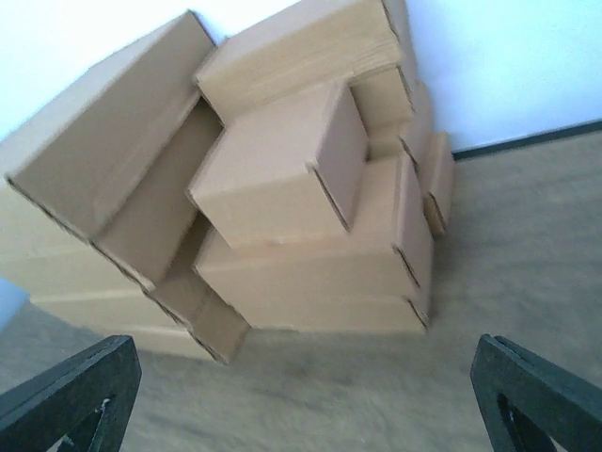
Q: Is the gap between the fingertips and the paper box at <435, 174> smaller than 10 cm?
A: No.
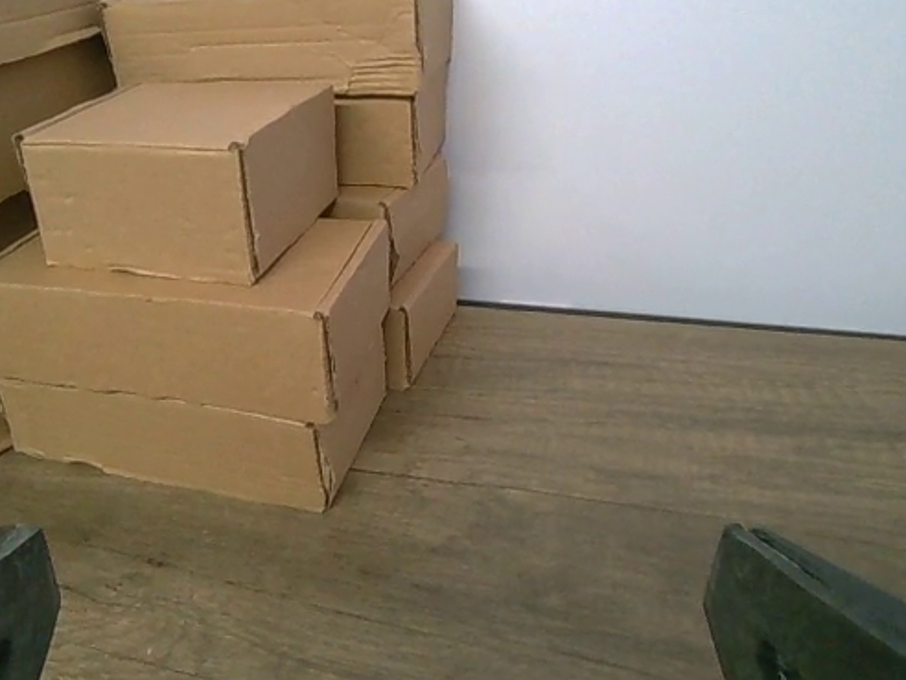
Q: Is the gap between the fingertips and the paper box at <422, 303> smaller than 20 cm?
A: No.
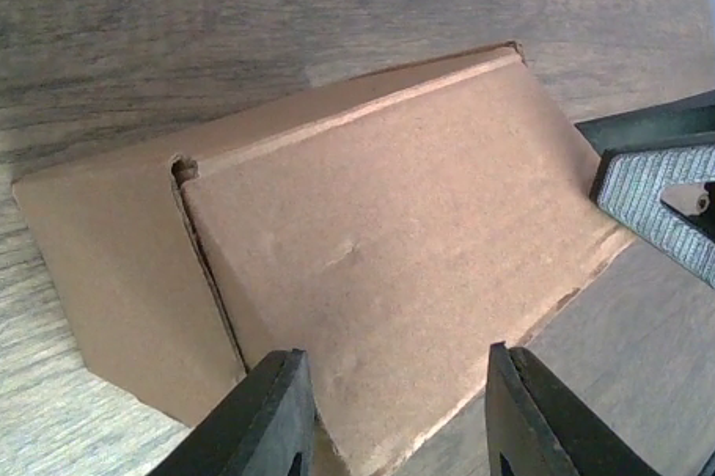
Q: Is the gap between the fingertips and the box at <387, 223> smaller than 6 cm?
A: Yes.
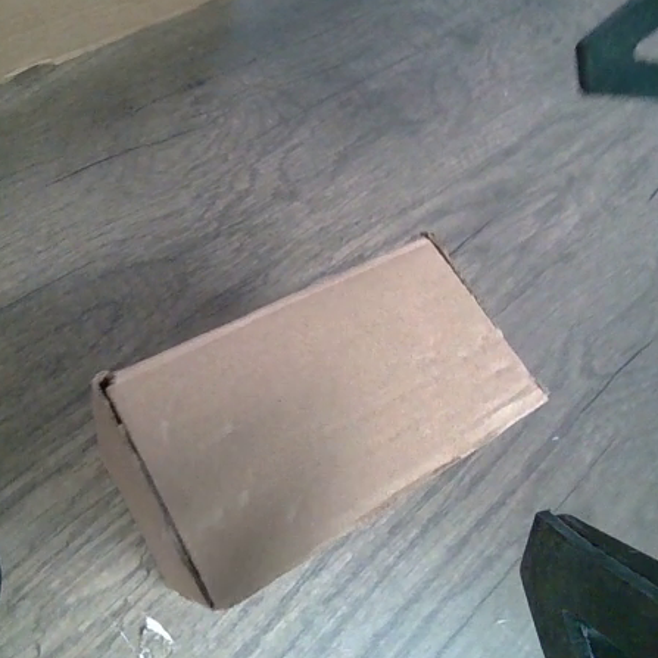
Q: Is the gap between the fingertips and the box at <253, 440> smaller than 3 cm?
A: No.
